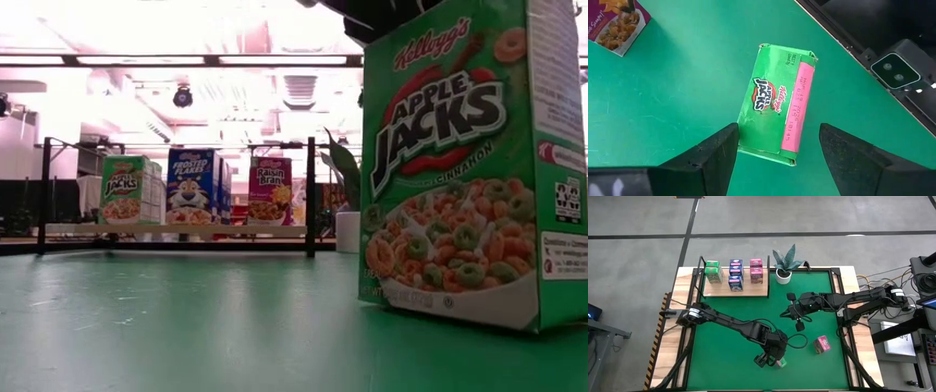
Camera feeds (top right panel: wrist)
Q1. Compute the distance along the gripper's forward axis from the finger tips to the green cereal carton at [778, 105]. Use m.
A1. 0.006 meters.

